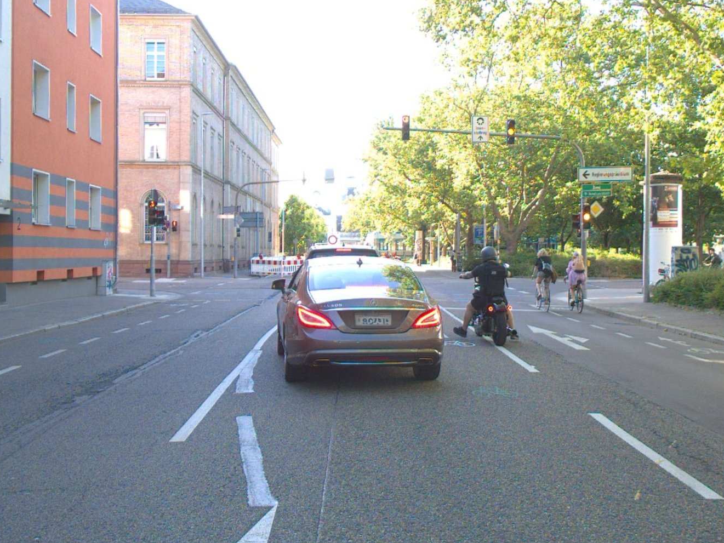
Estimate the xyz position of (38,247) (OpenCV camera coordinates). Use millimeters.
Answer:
(-8610, -598, 23624)

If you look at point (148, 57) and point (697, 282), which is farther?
point (148, 57)

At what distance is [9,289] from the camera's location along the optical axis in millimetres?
22111

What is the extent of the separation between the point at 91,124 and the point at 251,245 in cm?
4520

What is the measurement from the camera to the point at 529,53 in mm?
23751

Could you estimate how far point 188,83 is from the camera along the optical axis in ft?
157

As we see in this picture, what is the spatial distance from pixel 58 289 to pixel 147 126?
80.2ft

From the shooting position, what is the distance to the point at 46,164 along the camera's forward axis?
2418cm

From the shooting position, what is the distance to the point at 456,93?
54070 millimetres

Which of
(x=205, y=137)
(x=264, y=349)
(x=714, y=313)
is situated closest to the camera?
(x=264, y=349)

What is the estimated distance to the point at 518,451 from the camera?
692 cm

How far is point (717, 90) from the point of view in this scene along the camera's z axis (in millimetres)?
20339

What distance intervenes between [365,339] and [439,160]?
51335mm

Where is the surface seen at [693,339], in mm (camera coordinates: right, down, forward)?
(6326, 1242, 16848)

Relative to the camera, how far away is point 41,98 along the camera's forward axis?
80.1 ft

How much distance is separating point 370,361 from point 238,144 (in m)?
57.4

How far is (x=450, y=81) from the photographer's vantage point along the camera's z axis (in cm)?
5068

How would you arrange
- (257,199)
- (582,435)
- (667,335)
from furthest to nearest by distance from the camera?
(257,199) > (667,335) > (582,435)

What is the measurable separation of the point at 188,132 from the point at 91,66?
65.3 feet

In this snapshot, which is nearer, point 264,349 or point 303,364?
point 303,364

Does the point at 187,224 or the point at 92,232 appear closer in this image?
the point at 92,232

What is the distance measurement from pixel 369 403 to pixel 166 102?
1642 inches

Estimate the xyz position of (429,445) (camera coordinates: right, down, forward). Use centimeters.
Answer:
(54, 133, 713)
